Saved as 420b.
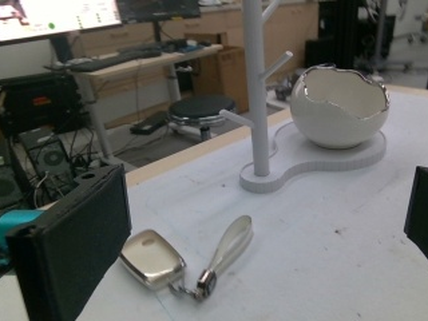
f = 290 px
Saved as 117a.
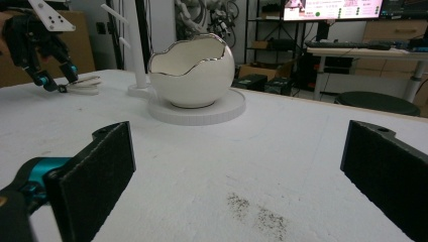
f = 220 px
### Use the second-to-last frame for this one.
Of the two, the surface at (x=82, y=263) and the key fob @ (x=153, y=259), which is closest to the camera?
The surface at (x=82, y=263) is nearer.

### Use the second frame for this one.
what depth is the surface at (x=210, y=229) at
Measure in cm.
It's roughly 15.4 centimetres from the lens.

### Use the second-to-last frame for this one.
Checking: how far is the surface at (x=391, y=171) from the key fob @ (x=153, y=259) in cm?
Around 30.3 centimetres, point to point.

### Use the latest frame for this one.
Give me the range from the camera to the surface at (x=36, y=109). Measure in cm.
The depth is 38.4 centimetres.

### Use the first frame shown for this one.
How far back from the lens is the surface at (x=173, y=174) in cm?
Estimated at 42.6 centimetres.

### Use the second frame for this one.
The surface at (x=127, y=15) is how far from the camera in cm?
It's roughly 39.4 centimetres from the lens.

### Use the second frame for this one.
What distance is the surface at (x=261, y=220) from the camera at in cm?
The camera is 16.1 centimetres from the surface at (x=261, y=220).

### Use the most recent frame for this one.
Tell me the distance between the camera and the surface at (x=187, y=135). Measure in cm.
It's about 28.6 centimetres away.

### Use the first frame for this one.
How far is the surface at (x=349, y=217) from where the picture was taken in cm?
Its depth is about 29.2 centimetres.

